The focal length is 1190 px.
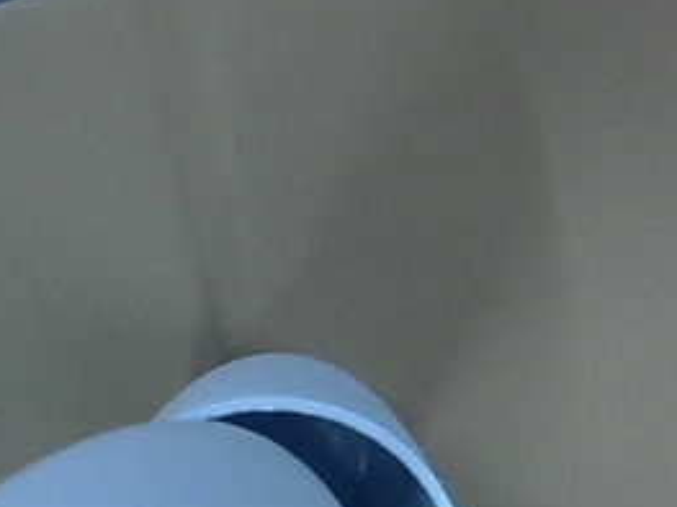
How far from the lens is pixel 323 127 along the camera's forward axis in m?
0.32

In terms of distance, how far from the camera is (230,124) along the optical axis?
1.042 feet

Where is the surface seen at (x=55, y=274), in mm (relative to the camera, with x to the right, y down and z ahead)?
(-77, 6, 322)

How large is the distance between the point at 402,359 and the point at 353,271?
2.8 cm

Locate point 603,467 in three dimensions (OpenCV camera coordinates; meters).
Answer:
(0.074, 0.059, 0.329)

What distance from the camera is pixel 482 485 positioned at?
0.33 metres

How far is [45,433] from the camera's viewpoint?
328 mm

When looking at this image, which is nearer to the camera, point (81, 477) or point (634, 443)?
point (81, 477)

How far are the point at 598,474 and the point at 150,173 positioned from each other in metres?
0.15

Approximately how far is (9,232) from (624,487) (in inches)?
7.21

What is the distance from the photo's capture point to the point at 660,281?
0.32 metres

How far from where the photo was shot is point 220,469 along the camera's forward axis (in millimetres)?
158

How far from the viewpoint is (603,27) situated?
12.39 inches

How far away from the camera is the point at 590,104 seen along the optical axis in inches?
12.49

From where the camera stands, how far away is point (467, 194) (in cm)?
32.0

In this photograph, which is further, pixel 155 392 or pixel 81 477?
pixel 155 392

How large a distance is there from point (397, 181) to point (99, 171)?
0.262 ft

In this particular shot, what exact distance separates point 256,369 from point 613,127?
0.375 ft

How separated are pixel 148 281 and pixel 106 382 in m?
0.03

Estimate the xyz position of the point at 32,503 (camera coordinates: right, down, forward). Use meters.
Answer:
(-0.036, 0.029, 0.137)

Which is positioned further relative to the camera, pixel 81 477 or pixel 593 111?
pixel 593 111
